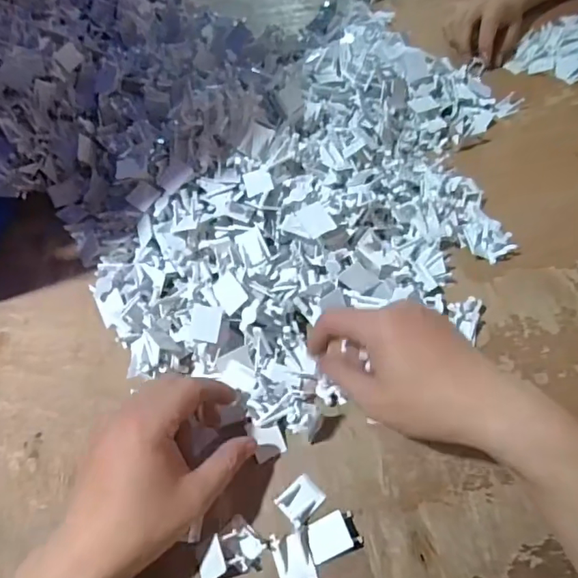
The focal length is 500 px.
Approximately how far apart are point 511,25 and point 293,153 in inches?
16.80

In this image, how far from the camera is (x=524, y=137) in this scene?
0.58m

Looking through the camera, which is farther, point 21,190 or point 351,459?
point 21,190

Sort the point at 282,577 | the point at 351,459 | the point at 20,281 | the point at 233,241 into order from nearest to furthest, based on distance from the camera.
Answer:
the point at 282,577 → the point at 351,459 → the point at 233,241 → the point at 20,281

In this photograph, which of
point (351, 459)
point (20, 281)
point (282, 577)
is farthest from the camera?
point (20, 281)

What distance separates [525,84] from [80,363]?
617 mm

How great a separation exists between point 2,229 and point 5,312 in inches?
3.95

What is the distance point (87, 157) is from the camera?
50.5 cm

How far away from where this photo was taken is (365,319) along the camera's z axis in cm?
32.5

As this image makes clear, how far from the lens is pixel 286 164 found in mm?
450

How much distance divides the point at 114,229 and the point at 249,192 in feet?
0.47

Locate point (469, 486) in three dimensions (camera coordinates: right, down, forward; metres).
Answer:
(0.129, 0.141, 0.360)

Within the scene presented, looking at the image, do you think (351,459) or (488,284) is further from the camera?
(488,284)

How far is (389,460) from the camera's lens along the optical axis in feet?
1.22

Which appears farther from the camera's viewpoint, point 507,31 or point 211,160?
point 507,31

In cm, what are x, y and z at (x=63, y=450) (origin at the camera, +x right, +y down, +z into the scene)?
(-17.3, 12.4, 37.9)

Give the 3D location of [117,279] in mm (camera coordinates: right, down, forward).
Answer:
(-153, -9, 439)

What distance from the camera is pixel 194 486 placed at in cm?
30.7

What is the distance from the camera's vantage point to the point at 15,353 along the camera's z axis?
1.393 feet

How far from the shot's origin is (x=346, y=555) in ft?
1.10

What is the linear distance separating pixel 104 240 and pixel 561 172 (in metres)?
0.49

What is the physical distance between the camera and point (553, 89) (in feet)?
2.07

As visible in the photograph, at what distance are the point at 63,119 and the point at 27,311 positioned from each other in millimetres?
223
